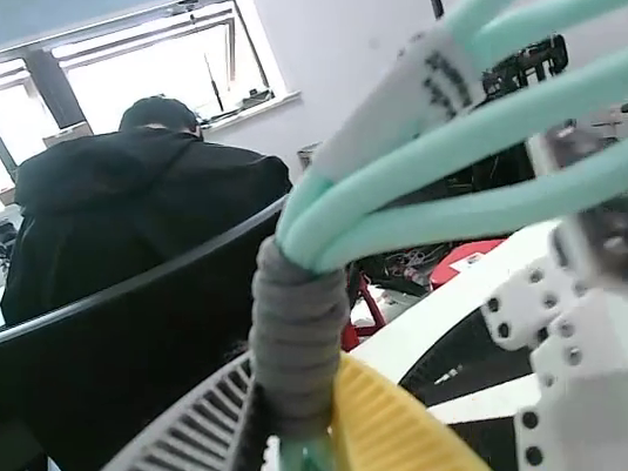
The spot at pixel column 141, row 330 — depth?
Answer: 0.659 m
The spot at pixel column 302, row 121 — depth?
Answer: 2.254 m
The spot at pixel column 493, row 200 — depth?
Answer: 0.083 m
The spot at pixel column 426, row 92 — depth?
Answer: 0.087 m
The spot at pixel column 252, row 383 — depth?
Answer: 0.113 m
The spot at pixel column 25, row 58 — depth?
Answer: 1.768 m
